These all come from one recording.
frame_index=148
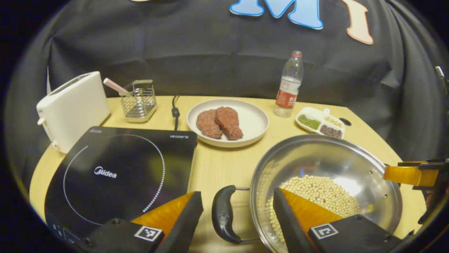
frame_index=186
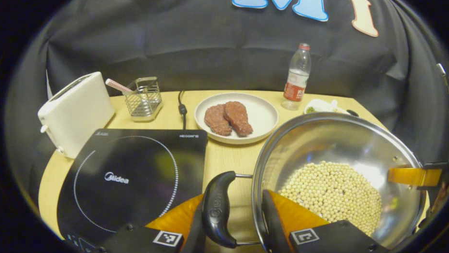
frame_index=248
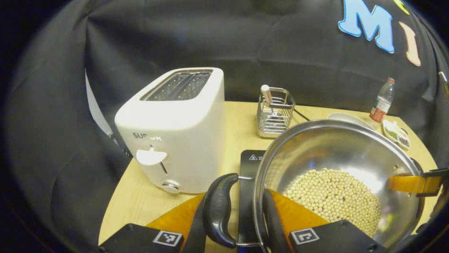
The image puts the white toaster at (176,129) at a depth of 15 centimeters.
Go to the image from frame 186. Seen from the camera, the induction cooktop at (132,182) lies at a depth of 19 centimeters.
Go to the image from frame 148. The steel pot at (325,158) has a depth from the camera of 24 centimeters.
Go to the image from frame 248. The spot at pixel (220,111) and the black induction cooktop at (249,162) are 11 centimeters apart.
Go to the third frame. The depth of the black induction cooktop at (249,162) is 26 centimeters.
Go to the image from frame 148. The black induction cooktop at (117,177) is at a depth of 19 centimeters.
